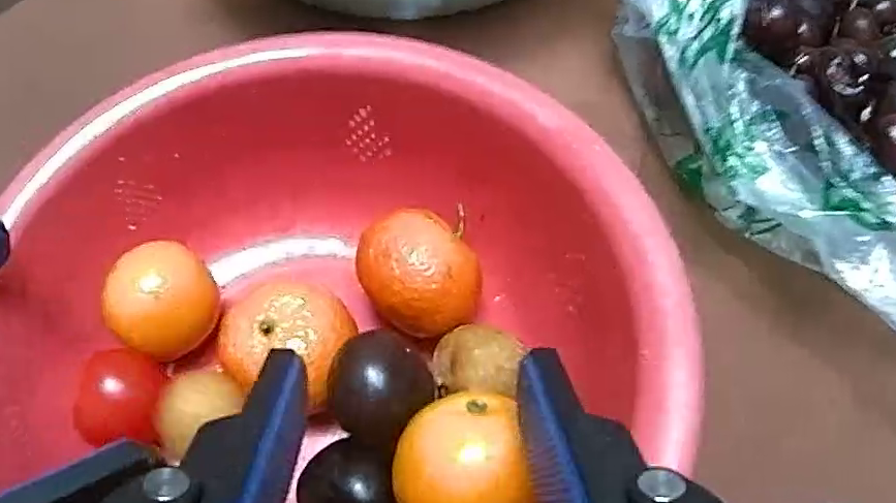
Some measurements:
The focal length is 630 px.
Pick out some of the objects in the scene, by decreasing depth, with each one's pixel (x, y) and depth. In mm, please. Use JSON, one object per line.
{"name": "dark purple plum", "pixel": [856, 24], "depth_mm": 243}
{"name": "brown round fruit", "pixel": [471, 357], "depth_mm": 162}

